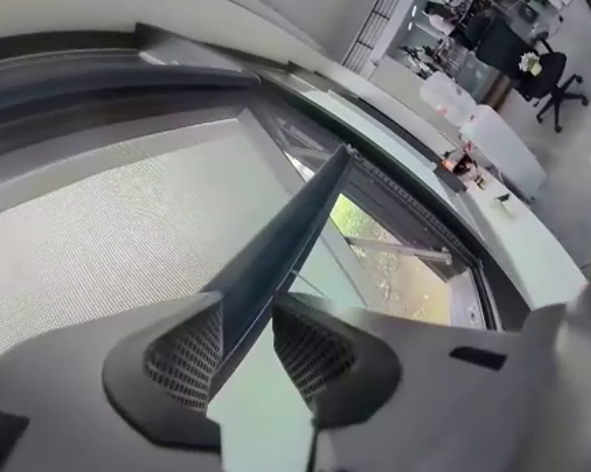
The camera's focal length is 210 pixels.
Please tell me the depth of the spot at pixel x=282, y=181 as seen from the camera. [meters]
0.572 meters.
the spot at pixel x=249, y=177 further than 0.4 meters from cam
Yes.
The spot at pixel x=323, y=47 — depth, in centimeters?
254.9 centimeters.
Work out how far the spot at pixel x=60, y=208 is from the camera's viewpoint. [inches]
6.5 inches.
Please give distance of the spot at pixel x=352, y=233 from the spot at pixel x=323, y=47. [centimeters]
358.8 centimeters.
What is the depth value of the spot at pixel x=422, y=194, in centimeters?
49.4 centimeters.
